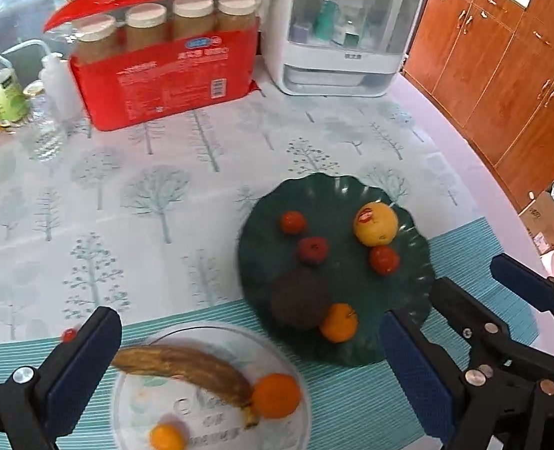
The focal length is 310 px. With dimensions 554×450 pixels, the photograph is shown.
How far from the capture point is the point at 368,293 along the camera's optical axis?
34.3 cm

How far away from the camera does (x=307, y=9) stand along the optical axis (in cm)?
39.0

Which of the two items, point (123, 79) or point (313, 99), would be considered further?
point (313, 99)

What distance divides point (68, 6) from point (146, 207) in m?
0.304

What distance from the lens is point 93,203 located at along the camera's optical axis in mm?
361

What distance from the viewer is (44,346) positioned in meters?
0.254

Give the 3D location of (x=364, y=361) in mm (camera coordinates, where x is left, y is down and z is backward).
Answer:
(-91, 138, -282)

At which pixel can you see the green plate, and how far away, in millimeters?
(408,285), 344 millimeters

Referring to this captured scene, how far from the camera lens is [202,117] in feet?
1.555

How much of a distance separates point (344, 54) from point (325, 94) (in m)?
0.107

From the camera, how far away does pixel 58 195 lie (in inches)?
14.14

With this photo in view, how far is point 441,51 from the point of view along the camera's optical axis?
5.365ft

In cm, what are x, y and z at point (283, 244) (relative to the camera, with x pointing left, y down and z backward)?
(-0.8, 2.3, -36.1)

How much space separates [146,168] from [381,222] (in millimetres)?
322

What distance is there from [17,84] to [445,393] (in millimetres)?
675

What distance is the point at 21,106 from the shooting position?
389mm

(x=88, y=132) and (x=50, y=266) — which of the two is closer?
(x=50, y=266)

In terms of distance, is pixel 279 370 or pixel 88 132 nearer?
pixel 279 370
